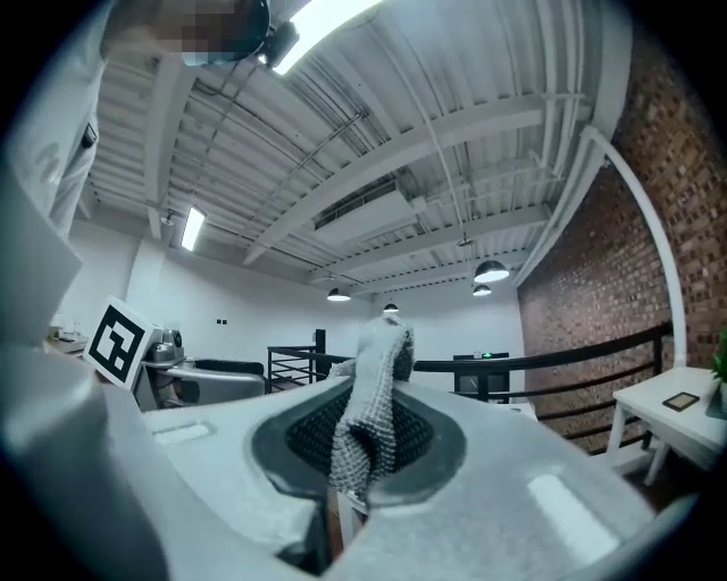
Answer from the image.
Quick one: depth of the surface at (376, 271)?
512.2 cm
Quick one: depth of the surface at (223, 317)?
302.2 cm
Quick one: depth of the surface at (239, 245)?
323.9 cm
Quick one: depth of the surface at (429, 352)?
589.5 cm
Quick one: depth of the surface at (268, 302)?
391.4 cm
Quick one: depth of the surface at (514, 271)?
467.6 cm
